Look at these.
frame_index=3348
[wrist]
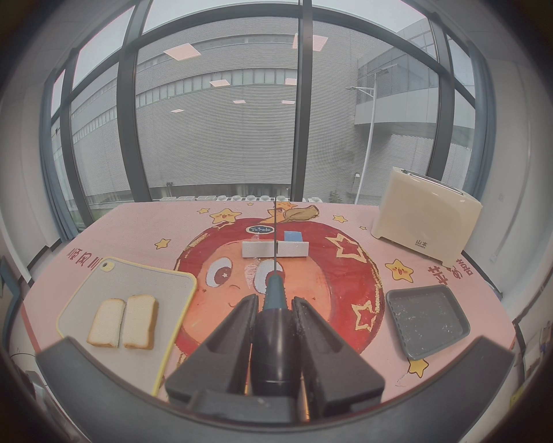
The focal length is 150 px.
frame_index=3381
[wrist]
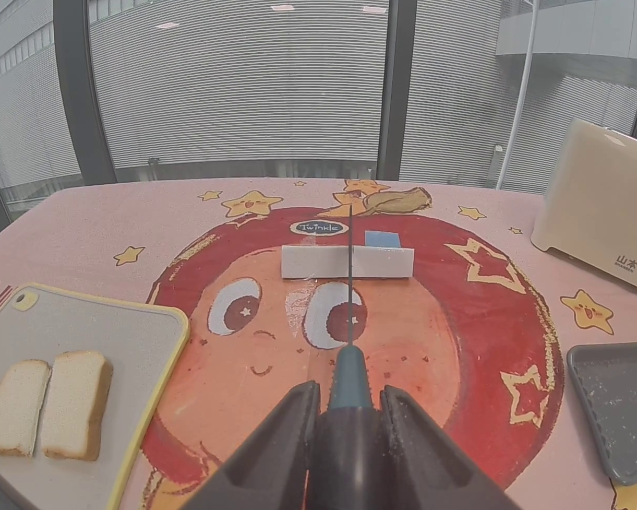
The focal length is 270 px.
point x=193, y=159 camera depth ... 1217 mm.
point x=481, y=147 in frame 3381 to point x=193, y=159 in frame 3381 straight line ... 1320 mm.
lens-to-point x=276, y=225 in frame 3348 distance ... 350 mm.
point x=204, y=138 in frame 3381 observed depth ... 1153 mm.
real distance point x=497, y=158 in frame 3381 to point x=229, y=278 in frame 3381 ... 1240 mm.
